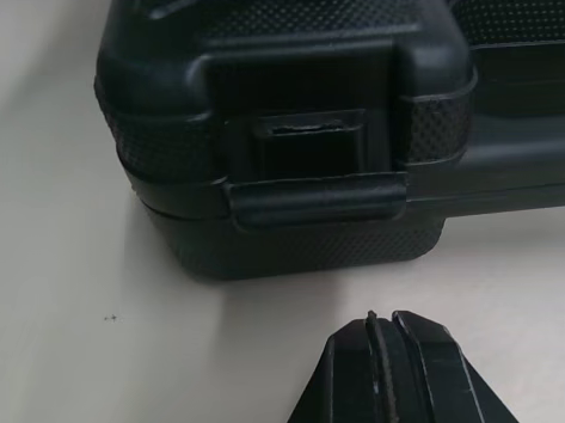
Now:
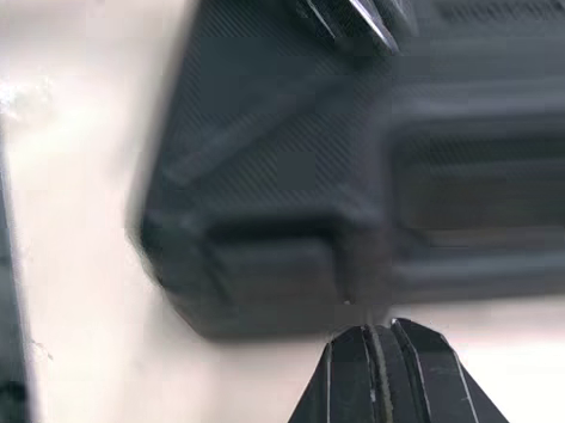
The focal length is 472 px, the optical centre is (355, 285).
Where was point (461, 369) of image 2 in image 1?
on the gripper
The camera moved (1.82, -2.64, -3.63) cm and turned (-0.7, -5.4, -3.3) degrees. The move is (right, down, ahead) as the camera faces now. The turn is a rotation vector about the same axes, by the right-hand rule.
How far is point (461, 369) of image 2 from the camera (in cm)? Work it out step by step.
Match in image 1: it moves with the camera, so can't triangulate
Depth ~ 7.0 cm
